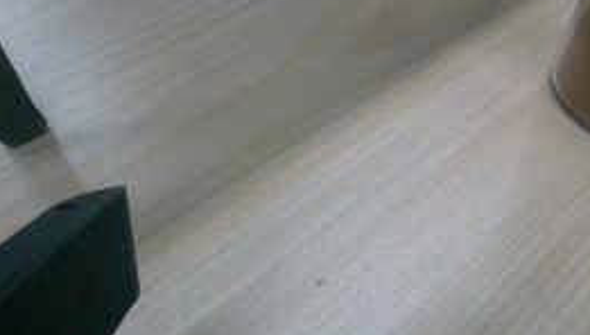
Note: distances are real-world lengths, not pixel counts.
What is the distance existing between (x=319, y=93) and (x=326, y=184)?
0.045 meters

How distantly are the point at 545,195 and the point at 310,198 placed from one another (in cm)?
7.8

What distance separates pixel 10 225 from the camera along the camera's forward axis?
0.158m

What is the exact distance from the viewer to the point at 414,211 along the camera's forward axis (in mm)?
156

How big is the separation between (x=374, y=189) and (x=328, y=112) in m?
0.039

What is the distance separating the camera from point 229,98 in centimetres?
19.1

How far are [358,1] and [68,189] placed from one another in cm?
15.1

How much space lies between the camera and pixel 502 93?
0.189m

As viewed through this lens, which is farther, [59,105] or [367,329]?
[59,105]

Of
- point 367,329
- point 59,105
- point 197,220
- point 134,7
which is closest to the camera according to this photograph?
point 367,329

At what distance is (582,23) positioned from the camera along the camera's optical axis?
0.166m

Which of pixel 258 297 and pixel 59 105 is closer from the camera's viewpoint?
pixel 258 297

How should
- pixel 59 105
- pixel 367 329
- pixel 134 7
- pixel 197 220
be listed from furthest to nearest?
pixel 134 7 → pixel 59 105 → pixel 197 220 → pixel 367 329

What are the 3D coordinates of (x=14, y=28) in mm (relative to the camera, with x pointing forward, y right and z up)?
(225, -124, 62)

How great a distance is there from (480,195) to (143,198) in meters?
0.110

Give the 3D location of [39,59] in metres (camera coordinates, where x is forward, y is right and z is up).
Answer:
(0.210, -0.105, 0.045)

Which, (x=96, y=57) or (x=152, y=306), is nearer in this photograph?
(x=152, y=306)

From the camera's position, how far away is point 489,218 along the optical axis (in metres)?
0.153

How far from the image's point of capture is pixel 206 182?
166mm

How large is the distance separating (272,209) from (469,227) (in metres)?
0.062

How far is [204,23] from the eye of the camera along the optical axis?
224 millimetres

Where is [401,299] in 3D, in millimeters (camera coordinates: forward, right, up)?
(137, 30, -37)

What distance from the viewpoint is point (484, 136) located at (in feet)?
0.574
